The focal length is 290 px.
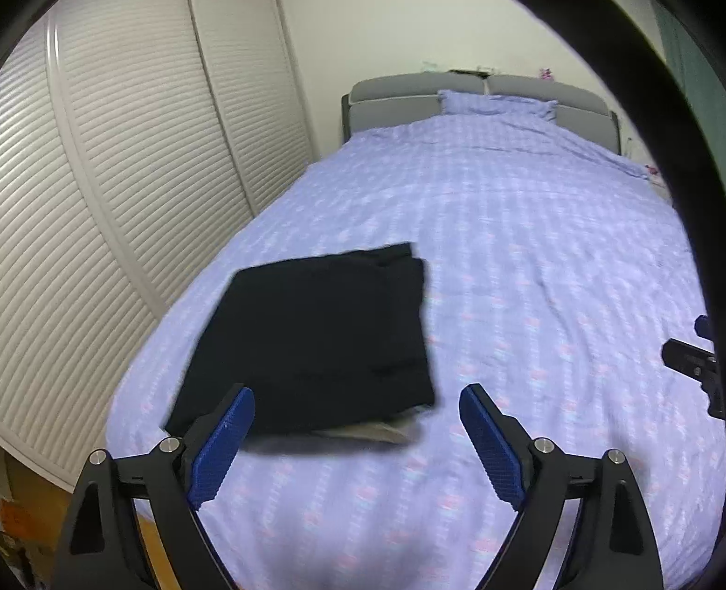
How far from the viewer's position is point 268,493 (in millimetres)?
233

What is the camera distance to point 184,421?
0.737 ft

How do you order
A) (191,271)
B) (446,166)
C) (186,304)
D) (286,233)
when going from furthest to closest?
(191,271) > (446,166) > (286,233) > (186,304)

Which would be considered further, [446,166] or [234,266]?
[446,166]

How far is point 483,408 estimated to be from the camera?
0.09 meters

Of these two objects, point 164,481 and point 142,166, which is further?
point 142,166

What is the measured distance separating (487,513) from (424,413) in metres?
0.13

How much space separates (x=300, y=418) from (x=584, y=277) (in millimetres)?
466

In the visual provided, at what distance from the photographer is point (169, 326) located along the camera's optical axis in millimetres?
441

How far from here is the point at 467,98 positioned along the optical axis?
1332mm

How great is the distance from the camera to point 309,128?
80.53 inches

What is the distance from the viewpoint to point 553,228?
48.1 cm

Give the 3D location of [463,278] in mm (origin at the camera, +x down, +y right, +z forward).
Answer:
(-26, 153, 420)

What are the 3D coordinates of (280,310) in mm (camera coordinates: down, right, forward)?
(17, -88, 300)

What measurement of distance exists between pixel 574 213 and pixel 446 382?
1.760ft

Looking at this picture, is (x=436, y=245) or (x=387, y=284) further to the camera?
(x=436, y=245)

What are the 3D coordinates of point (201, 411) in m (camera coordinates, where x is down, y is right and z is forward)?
(0.109, -0.154, 0.227)

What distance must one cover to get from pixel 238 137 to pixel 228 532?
1.77m

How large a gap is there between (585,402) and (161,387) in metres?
0.57

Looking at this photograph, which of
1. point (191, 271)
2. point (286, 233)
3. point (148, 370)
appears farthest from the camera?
point (191, 271)

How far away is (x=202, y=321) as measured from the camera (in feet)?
1.43

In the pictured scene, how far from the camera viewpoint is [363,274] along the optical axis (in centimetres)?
30.8

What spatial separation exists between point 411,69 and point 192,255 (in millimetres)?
1874
